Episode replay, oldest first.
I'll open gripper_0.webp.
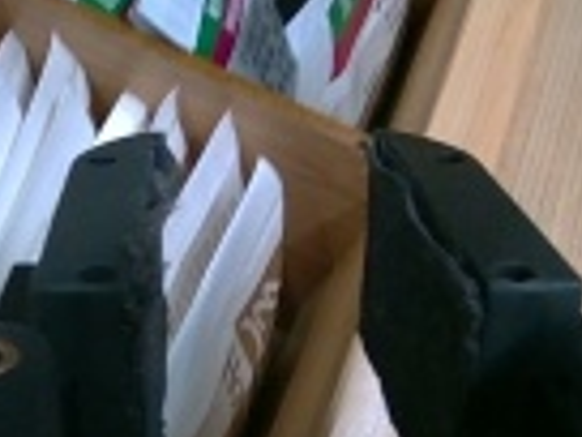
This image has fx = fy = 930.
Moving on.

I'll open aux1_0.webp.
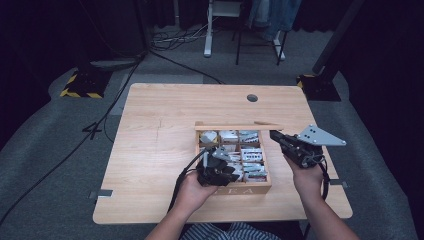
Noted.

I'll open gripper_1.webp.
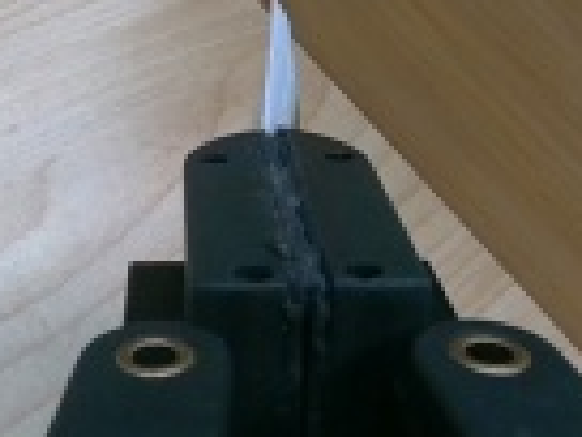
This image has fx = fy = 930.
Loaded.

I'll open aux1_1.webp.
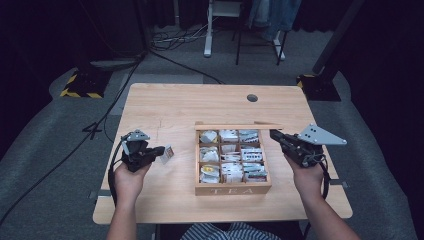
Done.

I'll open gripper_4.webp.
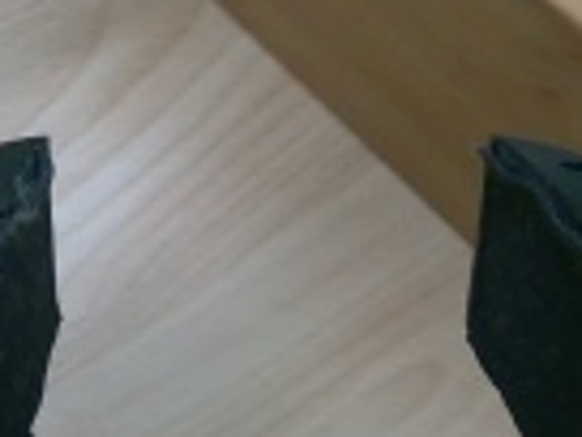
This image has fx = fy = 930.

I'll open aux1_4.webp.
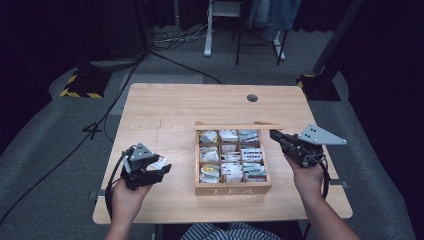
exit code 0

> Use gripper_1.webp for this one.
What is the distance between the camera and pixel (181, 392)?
about 75 millimeters
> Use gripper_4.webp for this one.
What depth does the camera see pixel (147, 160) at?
about 228 millimeters
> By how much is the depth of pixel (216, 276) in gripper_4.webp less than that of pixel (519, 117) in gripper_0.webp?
34 millimeters
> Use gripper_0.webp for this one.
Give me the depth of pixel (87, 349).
about 78 millimeters
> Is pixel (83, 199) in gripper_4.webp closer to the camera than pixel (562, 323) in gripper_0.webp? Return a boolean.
false
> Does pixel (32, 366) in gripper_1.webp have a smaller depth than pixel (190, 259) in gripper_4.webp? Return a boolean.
true
